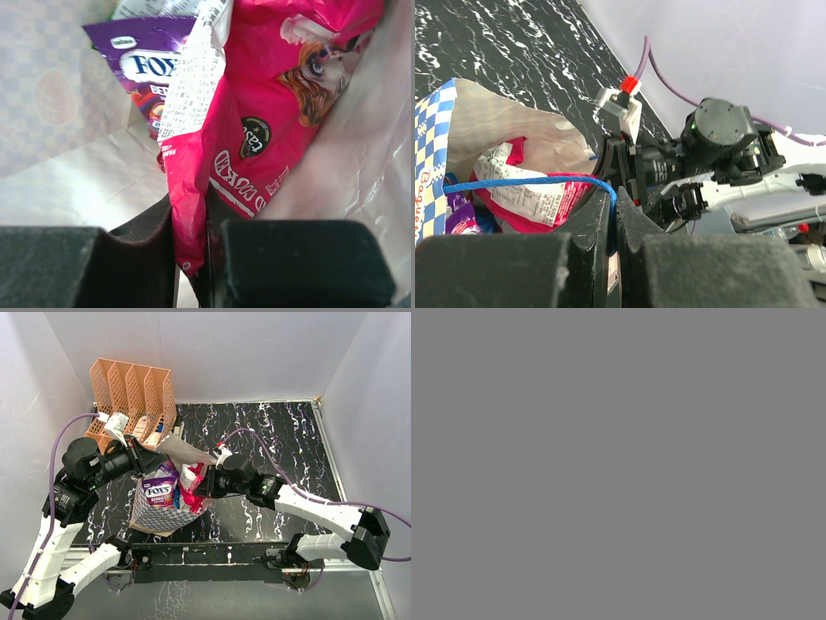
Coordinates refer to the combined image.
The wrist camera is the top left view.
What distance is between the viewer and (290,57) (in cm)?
16.8

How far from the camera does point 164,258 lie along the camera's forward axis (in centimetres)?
7.7

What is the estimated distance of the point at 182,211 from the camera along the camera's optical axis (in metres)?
0.096

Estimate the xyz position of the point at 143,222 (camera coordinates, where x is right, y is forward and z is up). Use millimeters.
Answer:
(-20, 83, -22)

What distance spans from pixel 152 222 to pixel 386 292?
0.066 m

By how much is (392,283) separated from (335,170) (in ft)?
0.774

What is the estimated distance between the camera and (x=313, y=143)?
242mm

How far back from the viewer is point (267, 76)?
172mm

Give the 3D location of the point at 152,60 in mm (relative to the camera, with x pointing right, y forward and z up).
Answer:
(-49, 229, 88)

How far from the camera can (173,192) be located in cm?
10.2

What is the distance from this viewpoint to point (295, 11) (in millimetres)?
150

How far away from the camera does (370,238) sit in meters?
0.033

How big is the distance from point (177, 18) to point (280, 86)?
0.318ft

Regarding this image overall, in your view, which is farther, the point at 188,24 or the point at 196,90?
the point at 188,24

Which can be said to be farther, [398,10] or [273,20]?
[398,10]

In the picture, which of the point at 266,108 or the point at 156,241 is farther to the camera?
the point at 266,108

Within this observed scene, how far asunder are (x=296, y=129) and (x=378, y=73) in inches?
3.78
